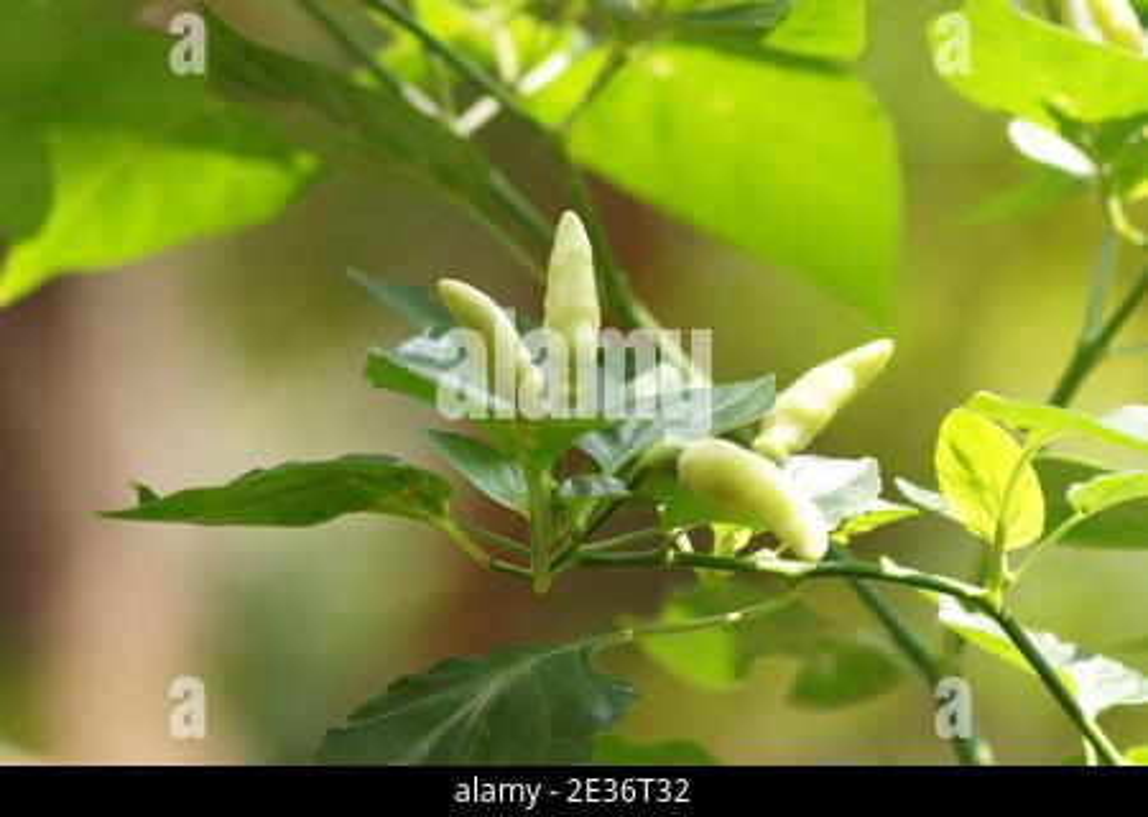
How wide is the pepper pointing upward seen at (x=572, y=289) where the fingers would close on it?
=> It measures about 0.7 cm.
Along its longest axis, how long is the cluster of peppers?
=> My estimate is 6.3 cm.
To pick up the unripe pepper seen at (x=753, y=494), how wide is it across?
=> 0.8 cm or so.
Could you tell me how long the unripe pepper seen at (x=753, y=494) is in the real world?
=> Approximately 2.3 cm.
Distance between the pepper pointing upward seen at (x=572, y=289) and the cluster of peppers seen at (x=695, y=458) please
=> The distance is about 3.1 cm.
